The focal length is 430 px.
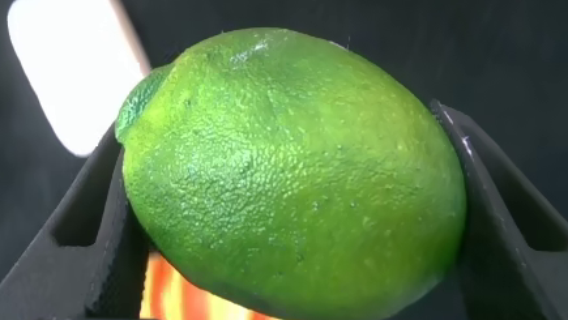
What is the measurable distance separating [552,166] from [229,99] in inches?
8.64

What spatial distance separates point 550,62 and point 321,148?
20.3 cm

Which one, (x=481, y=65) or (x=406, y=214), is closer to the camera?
(x=406, y=214)

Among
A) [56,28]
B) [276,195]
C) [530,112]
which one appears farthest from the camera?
[530,112]

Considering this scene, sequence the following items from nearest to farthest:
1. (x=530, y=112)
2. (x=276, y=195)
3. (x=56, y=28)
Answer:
(x=276, y=195)
(x=56, y=28)
(x=530, y=112)

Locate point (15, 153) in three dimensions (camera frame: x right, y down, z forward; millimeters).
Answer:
(-165, -4, 251)

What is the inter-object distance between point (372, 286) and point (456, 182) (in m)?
0.030

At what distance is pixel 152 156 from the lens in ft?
0.281

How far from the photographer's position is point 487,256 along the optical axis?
9.2 centimetres

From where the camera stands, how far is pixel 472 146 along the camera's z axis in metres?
0.104

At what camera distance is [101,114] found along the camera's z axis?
223 millimetres

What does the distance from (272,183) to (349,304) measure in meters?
0.030

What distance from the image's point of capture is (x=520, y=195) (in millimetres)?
94

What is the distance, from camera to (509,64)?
0.227 meters

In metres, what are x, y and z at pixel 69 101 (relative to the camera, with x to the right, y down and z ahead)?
(-0.115, -0.032, 0.221)

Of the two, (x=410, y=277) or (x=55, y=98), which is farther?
(x=55, y=98)

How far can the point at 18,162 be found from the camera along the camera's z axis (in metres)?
0.253

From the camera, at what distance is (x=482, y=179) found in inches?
3.81

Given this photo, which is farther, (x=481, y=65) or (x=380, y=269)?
(x=481, y=65)

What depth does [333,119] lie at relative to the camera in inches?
3.26

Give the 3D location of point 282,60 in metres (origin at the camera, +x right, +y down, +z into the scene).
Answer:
(0.000, -0.021, 0.090)

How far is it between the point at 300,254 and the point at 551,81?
21.0 centimetres

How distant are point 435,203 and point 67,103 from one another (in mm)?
202
